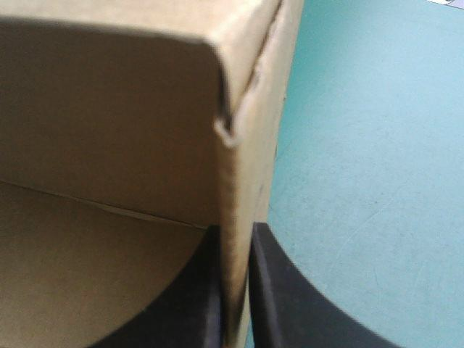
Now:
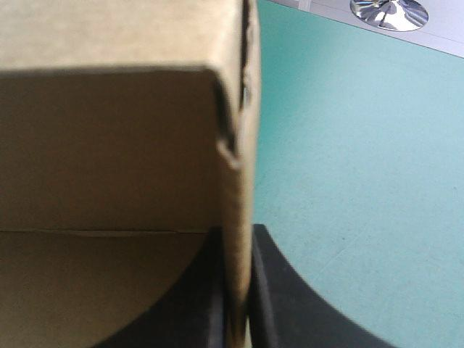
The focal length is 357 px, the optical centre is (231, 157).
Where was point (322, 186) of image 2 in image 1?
[353, 151]
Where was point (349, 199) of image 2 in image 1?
[381, 163]
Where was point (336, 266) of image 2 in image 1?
[368, 229]
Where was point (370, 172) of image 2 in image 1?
[404, 136]
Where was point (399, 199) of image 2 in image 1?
[435, 163]
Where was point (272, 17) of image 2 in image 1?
out of view
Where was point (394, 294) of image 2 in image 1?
[431, 257]
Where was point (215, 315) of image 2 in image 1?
on the gripper
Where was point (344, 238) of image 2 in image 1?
[376, 202]
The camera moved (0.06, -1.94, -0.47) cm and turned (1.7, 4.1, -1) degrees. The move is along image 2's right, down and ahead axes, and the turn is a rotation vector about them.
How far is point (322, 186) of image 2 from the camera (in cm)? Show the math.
Same point in image 1: (353, 151)
Lens distortion: small
With the camera's turn undone = (353, 151) rotated by (-1.7, -4.1, 1) degrees = (325, 163)
Parallax in y = 163 - 186 = -23 px
Pixels from centre = 163 - 157 = 6 px
Depth = (focal length * move down - pixels from centre * move ahead) / parallax = (357 * (-1.94) - 6 * (-0.47)) / (-23) = (-692.58 - (-2.82)) / (-23) = -689.76 / (-23) = 30.0 cm
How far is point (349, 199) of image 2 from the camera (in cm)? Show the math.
Same point in image 1: (381, 163)
Lens distortion: small
With the camera's turn undone = (381, 163) rotated by (-1.7, -4.1, 1) degrees = (352, 176)
Parallax in y = 176 - 199 = -23 px
Pixels from centre = 176 - 157 = 19 px
Depth = (focal length * move down - pixels from centre * move ahead) / parallax = (357 * (-1.94) - 19 * (-0.47)) / (-23) = (-692.58 - (-8.93)) / (-23) = -683.65 / (-23) = 29.7 cm
